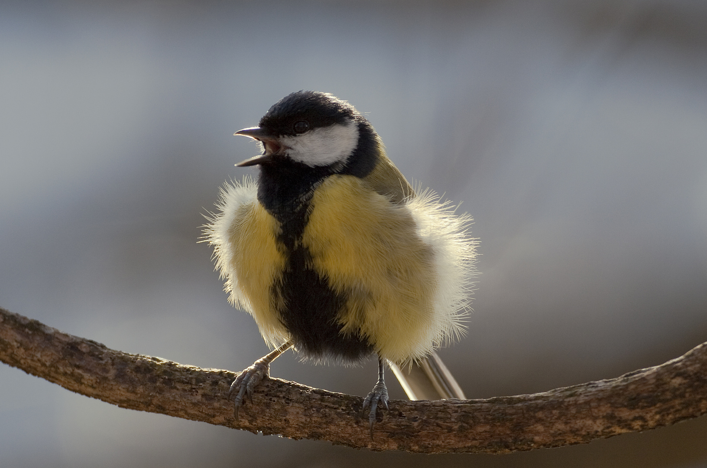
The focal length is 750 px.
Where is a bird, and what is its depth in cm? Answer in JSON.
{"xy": [343, 251], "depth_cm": 17.6}
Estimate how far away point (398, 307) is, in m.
0.18
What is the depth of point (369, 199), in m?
0.18
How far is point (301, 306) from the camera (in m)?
0.18
